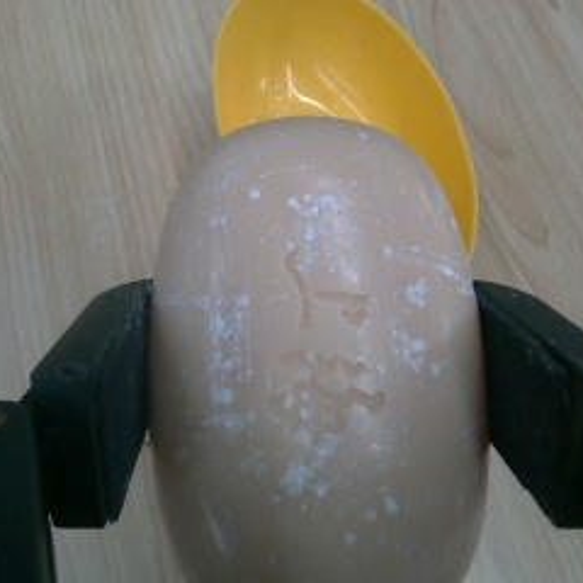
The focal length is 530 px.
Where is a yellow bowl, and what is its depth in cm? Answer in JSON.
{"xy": [343, 83], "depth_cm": 19.0}
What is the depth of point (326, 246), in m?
0.073
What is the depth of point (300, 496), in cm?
6.6
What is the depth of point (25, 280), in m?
0.198
